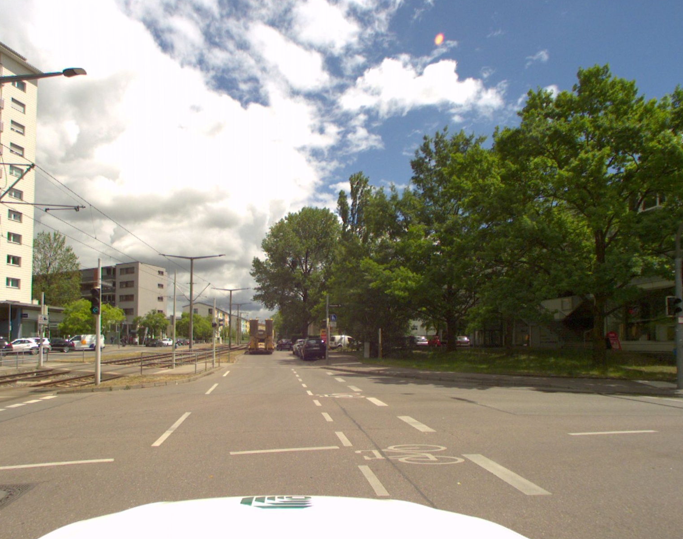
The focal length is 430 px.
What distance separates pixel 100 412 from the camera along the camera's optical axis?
26.7 ft

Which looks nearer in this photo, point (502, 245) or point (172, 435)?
point (172, 435)

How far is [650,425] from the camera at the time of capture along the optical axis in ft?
26.4

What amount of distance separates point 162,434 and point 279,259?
57898mm

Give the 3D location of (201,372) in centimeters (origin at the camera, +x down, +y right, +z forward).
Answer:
(431, -601, 1742)

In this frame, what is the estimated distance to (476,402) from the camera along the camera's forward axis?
35.7ft

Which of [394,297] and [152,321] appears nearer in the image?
[394,297]

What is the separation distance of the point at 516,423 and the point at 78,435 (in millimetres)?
7518

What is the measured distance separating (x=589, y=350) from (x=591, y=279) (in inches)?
404

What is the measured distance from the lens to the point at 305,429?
703cm

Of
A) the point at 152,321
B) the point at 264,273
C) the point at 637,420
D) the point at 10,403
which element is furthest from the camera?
the point at 152,321

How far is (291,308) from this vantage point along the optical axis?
62.5 meters

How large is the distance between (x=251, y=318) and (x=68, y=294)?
144 ft

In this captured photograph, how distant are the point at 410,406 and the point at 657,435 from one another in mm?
4149

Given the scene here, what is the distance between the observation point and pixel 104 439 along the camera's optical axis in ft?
19.6

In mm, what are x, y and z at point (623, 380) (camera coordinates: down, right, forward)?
(3899, 9563, 16481)

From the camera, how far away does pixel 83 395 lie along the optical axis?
10.5m

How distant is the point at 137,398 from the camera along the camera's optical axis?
10.4 metres

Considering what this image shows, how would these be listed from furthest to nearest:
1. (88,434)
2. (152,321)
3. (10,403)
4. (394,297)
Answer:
(152,321) > (394,297) > (10,403) > (88,434)

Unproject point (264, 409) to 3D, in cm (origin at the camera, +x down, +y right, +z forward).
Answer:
(303, -170, 910)

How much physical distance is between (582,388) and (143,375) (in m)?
15.3

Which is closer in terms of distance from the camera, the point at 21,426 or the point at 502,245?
the point at 21,426

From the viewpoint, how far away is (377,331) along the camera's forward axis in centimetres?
3006
